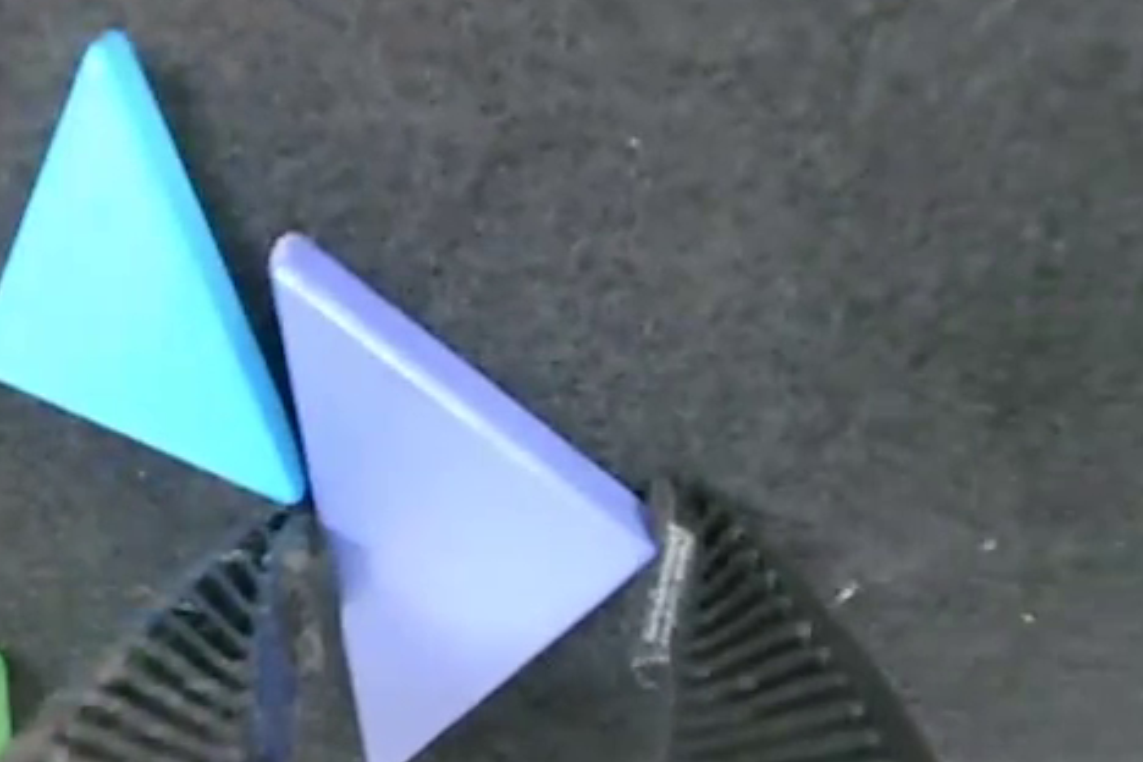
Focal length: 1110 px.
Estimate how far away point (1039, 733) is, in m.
0.13
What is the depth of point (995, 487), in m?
0.12
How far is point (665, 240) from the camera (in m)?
0.11
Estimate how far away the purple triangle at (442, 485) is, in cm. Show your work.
True size ~ 2.9 cm
Edges: (317, 511), (583, 457)
Size in the image = sqrt((583 - 317)**2 + (511 - 457)**2) = 271 px
Depth = focal length * true size / size in the image = 1110 * 2.9 / 271 = 11.9 cm
